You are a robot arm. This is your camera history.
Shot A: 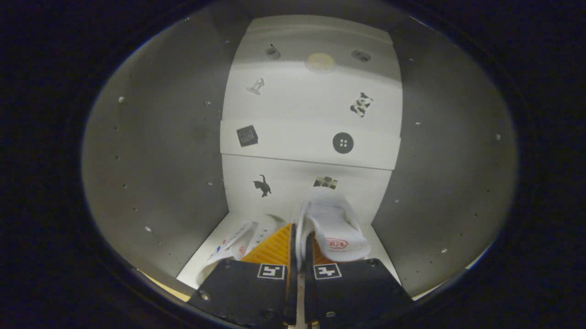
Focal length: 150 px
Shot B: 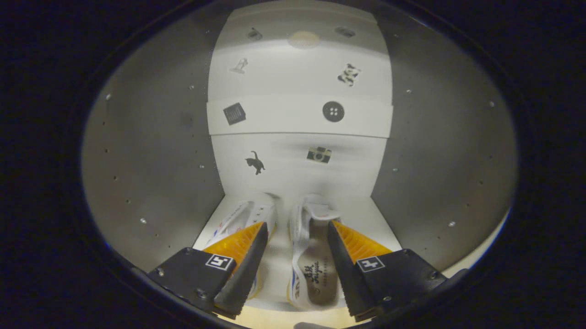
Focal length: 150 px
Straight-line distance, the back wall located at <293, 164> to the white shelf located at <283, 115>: 101 mm.
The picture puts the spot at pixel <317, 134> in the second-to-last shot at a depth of 238 mm.
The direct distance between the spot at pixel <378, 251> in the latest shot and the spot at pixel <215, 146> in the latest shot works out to 302 mm.
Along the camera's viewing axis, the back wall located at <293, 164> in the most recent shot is 269 mm out.
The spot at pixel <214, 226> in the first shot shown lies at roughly 253 mm from the camera.
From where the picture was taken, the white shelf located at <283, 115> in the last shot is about 224 mm away.
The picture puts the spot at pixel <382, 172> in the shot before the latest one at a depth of 253 mm.
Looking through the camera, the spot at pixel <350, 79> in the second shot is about 193 mm away.
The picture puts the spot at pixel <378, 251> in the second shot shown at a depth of 83 mm.
